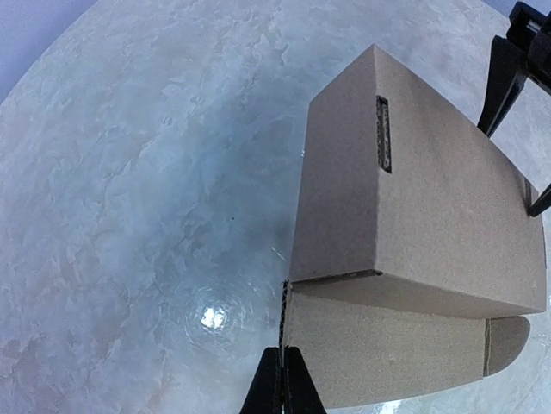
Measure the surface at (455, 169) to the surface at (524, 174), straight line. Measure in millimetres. Approx. 215 mm.
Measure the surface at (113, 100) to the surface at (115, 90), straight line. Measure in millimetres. Approx. 11 mm.
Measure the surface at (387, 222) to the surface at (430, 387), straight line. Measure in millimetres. Approx. 128 mm.
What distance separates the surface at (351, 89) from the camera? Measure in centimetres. Approx. 10.5 cm.
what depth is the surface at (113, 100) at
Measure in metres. Approx. 0.230 m.
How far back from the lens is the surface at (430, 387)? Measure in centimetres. Approx. 13.6 cm.
